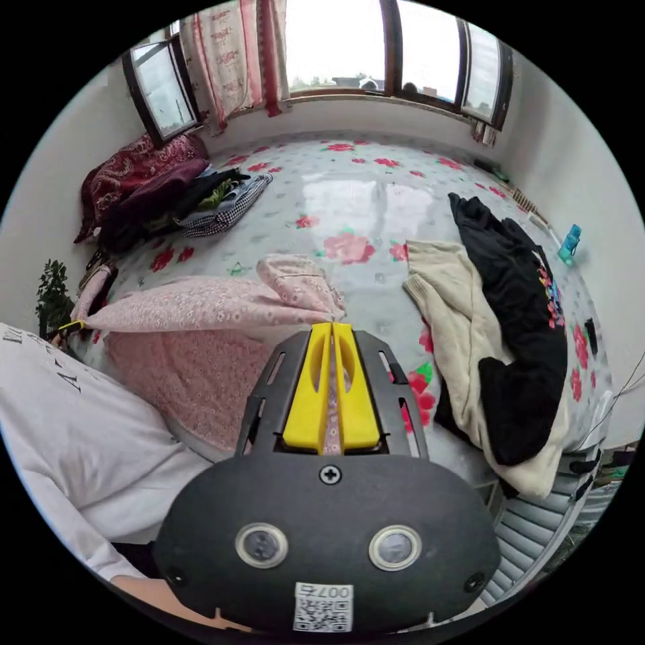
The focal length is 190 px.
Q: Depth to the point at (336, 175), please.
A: About 60.7 cm
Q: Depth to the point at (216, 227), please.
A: About 49.9 cm
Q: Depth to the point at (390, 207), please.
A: About 50.1 cm
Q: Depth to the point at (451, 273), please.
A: About 36.6 cm
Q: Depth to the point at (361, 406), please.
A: About 6.9 cm
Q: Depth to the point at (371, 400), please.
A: About 7.2 cm
